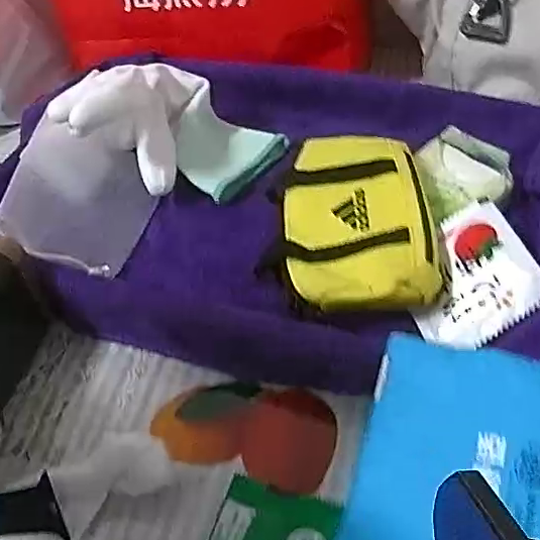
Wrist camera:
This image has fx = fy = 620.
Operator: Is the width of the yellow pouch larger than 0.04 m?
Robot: Yes
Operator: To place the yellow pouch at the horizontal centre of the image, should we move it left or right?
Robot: Left
